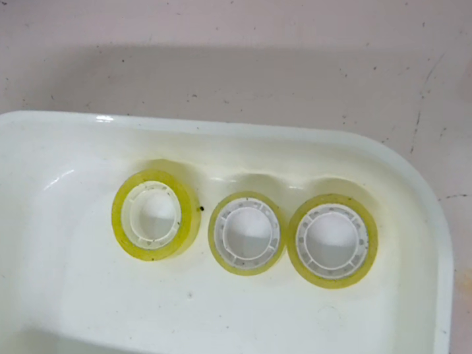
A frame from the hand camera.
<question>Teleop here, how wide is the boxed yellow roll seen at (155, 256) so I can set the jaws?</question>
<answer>~5.1 centimetres</answer>
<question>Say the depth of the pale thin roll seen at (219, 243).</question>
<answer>~24.7 centimetres</answer>
